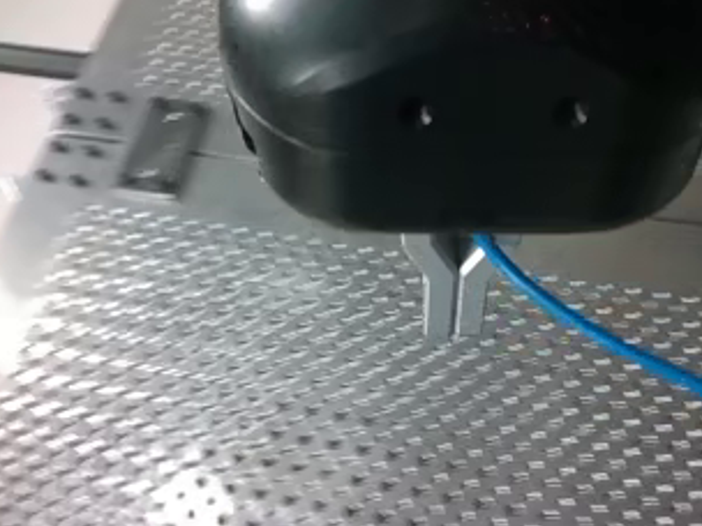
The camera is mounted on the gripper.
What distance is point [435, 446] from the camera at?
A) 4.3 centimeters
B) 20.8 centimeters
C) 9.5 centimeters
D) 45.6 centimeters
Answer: D)
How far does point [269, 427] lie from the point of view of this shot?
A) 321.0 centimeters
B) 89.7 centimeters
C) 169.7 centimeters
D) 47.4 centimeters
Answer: D)
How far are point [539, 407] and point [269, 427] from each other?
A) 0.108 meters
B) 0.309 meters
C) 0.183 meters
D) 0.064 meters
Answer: C)
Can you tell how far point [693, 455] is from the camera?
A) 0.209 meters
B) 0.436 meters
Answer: B)
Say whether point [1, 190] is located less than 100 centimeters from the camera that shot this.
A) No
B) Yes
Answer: B)
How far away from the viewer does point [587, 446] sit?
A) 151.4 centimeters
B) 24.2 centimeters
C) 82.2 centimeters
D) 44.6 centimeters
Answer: D)
